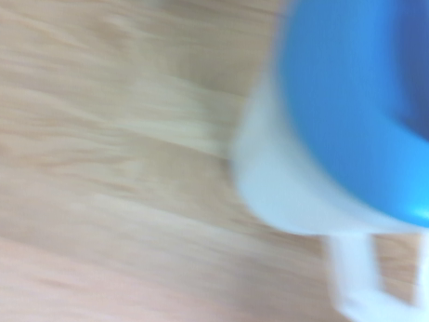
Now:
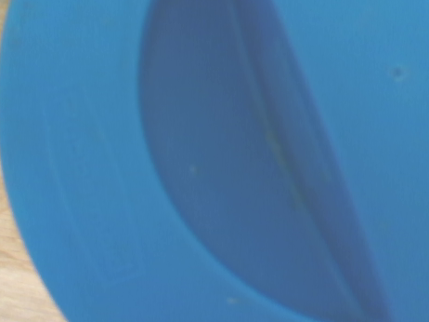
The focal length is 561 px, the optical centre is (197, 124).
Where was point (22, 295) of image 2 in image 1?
[149, 227]
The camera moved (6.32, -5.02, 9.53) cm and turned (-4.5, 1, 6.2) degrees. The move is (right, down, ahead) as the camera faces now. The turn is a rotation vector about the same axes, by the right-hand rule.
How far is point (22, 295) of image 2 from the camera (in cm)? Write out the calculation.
Same point in image 1: (149, 227)
Lens distortion: small
With the camera's turn undone = (149, 227) rotated by (4.5, -1, -6.2) degrees = (149, 187)
Shift in x = 149 - 22 = 127 px
Pixels from centre = 149 - 197 = -48 px
Depth = (focal length * move right - pixels from centre * move ahead) / shift = (561 * 6.32 - (-48) * 9.53) / 127 = (3545.52 - (-457.44)) / 127 = 4002.96 / 127 = 31.5 cm
